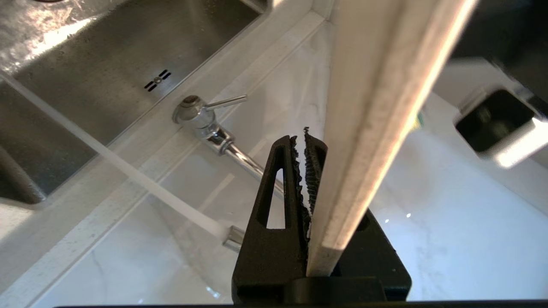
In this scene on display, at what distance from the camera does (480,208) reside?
55.1cm

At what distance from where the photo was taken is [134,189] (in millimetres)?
497

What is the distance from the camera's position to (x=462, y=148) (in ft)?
1.962

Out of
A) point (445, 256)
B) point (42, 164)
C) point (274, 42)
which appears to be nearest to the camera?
point (42, 164)

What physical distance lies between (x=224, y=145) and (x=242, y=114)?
11.6cm

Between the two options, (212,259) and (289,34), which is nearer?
(212,259)

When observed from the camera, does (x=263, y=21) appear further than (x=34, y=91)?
Yes

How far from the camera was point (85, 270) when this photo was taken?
0.448m

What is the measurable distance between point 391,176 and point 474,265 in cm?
21.8

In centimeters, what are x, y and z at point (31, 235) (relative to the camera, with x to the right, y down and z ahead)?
(-34.5, 11.6, 39.1)

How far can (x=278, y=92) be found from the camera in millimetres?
599

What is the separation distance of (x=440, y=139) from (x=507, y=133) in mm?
471

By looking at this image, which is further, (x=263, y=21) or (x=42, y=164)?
(x=263, y=21)

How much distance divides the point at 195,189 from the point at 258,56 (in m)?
0.315

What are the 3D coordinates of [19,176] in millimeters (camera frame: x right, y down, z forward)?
(-362, 31, 391)

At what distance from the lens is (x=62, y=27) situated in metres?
0.453

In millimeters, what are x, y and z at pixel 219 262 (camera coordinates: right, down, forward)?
(-94, 189, 479)

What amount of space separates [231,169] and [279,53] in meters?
0.296

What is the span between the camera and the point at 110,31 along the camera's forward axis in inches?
19.08

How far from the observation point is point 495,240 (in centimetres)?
53.0

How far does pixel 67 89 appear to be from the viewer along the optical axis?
444 millimetres

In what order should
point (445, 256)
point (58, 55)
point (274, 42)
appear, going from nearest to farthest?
point (58, 55) < point (445, 256) < point (274, 42)

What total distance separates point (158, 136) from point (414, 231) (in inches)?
19.97
